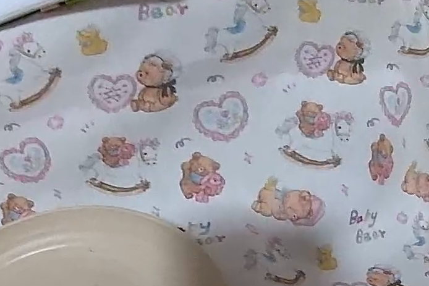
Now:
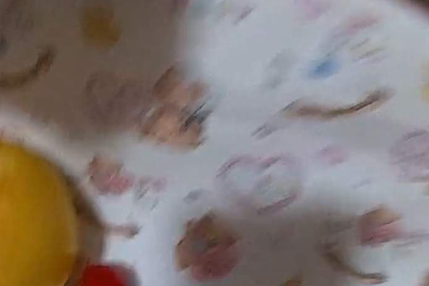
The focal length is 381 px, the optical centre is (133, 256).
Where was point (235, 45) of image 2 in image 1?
out of view
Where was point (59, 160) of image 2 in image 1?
out of view
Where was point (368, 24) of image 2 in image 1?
out of view
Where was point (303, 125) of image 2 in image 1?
out of view
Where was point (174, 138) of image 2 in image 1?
out of view
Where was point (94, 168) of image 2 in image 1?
out of view
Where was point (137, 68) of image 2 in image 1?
out of view
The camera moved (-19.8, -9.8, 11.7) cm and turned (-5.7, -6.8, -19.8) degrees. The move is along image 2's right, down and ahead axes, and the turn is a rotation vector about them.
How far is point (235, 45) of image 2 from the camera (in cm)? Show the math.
In image 1: out of view, so can't triangulate
Depth ≈ 11.7 cm
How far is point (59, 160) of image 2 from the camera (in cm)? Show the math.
In image 1: out of view, so can't triangulate
Depth ≈ 18.4 cm
